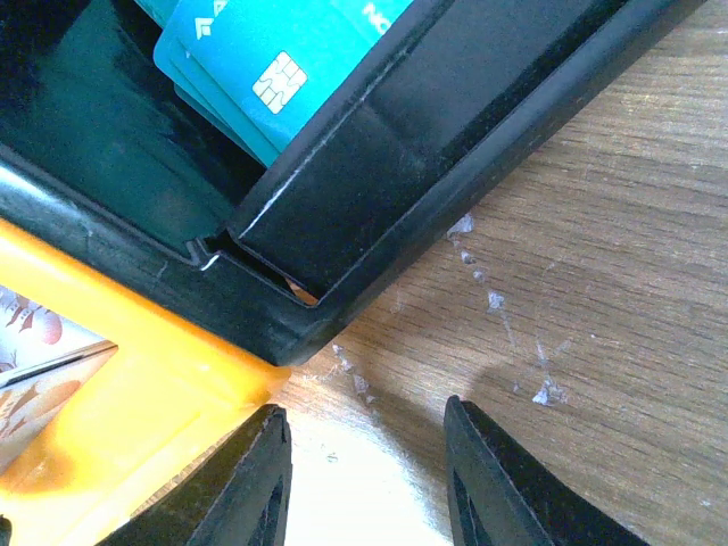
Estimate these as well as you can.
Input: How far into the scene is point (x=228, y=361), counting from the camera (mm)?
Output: 75 mm
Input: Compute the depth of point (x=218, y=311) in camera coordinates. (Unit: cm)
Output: 7.0 cm
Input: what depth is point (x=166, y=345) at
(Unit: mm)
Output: 71 mm
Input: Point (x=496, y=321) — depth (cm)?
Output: 9.5 cm
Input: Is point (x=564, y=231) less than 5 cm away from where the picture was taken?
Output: Nope
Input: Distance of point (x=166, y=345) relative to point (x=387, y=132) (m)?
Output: 0.048 m
